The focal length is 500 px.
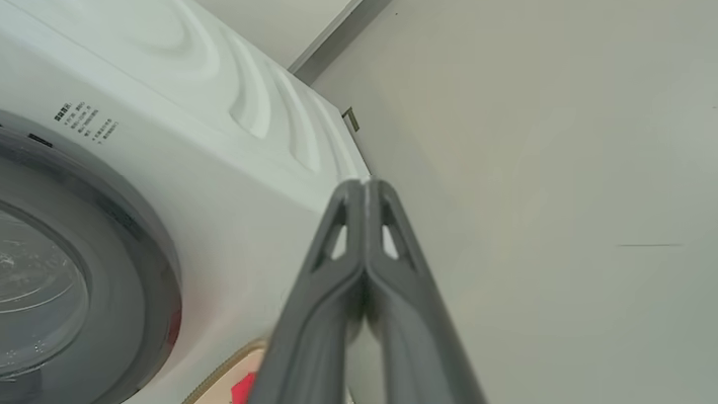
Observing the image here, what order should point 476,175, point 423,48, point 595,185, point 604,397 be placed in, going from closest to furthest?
point 604,397, point 595,185, point 476,175, point 423,48

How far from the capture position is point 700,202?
45.4 cm

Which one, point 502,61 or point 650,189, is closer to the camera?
point 650,189

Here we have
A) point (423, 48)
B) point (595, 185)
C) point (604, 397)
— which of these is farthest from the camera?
point (423, 48)

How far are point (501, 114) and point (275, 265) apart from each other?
1.200 feet

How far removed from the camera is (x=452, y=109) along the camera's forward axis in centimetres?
76.4

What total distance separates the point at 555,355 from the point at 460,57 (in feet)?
1.659

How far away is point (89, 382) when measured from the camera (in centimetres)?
58.7

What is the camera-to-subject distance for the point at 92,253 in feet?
1.620

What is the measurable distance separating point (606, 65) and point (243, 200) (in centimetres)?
45.6

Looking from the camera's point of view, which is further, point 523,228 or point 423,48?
point 423,48

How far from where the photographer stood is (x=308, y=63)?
1148 mm

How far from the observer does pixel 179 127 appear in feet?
1.506

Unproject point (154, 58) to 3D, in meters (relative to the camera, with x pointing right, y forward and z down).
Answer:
(-0.223, 0.530, -0.156)

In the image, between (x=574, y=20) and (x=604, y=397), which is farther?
(x=574, y=20)

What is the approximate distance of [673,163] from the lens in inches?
19.15

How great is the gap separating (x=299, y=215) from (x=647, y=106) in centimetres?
39.3

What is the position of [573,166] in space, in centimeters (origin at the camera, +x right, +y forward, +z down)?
(24.2, 56.5, -4.0)

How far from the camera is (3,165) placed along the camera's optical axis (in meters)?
0.396

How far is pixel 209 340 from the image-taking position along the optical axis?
2.037ft

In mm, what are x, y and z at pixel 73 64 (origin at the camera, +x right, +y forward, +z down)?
(-237, 401, -114)

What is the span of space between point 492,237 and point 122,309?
426 mm

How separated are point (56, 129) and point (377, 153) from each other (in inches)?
20.40
